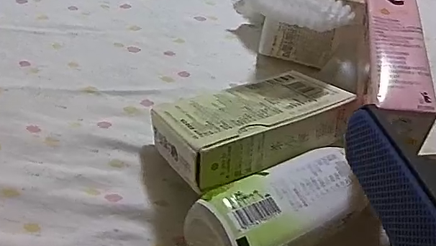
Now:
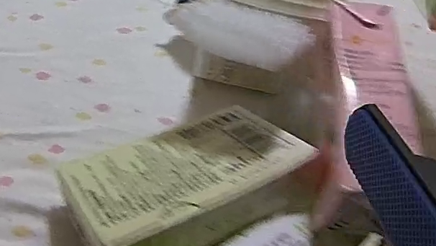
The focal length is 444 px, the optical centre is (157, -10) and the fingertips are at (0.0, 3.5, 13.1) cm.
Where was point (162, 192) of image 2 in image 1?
[237, 118]
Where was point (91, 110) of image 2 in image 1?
[174, 75]
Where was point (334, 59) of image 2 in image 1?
[370, 30]
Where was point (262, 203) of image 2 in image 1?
[315, 134]
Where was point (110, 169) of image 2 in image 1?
[196, 107]
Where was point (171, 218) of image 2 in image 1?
[246, 133]
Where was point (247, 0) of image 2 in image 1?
out of view
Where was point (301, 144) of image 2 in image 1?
[344, 93]
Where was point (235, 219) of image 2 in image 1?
[294, 145]
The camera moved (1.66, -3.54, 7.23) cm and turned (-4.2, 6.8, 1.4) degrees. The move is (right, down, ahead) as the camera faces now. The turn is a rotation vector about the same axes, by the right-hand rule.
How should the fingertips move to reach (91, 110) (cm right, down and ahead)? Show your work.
Match in image 1: (174, 75)
Lens distortion: small
Corrected for the turn = (174, 75) rotated by (4.2, -6.8, -1.4) degrees = (123, 42)
Shift in y = 42 - 110 = -68 px
Pixels from centre = 42 - (-10) = 52 px
Depth = (focal length · move down - pixels from centre · move ahead) / shift = (444 · (-3.54) - 52 · 7.23) / (-68) = (-1571.76 - 375.96) / (-68) = -1947.72 / (-68) = 28.6 cm
Right of the camera ≈ -4.5 cm
Down from the camera ≈ 8.0 cm
From the fingertips = (right, down, depth) - fingertips = (-4.5, 8.0, 28.6) - (0.0, 3.5, 13.1) = (-4.5, 4.5, 15.5) cm
Would closing now pinch that exact spot? no
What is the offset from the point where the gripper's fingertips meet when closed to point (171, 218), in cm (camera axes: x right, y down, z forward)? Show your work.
Match in image 1: (246, 133)
Lens distortion: too large to triangulate
Depth by eye ≈ 16.8 cm
Right of the camera ≈ 0.6 cm
Down from the camera ≈ 9.6 cm
From the fingertips = (right, down, depth) - fingertips = (0.6, 9.6, 16.8) - (0.0, 3.5, 13.1) = (0.6, 6.1, 3.7) cm
Would closing now pinch that exact spot? no
